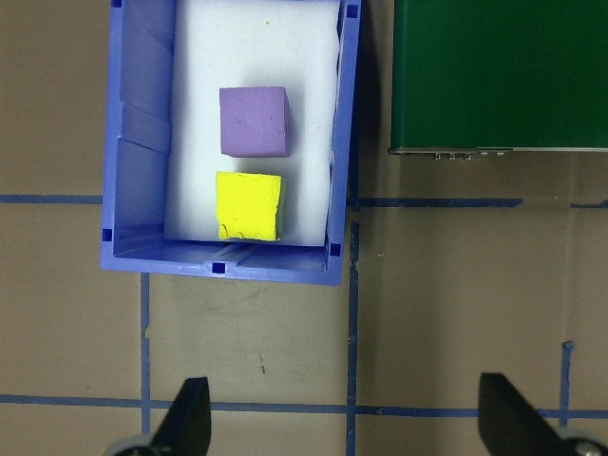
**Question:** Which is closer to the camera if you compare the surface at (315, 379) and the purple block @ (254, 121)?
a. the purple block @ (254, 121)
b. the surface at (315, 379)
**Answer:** a.

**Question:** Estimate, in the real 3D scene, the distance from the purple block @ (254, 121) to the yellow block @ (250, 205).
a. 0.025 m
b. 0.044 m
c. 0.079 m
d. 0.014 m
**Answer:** c.

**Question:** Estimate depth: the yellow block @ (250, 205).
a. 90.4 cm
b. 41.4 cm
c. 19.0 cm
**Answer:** b.

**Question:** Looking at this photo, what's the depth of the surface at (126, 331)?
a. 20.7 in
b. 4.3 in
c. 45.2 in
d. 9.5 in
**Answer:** a.

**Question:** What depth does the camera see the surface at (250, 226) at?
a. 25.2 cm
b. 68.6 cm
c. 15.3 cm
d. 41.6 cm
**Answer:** d.

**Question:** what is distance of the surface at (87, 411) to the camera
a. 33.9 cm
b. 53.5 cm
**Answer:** b.

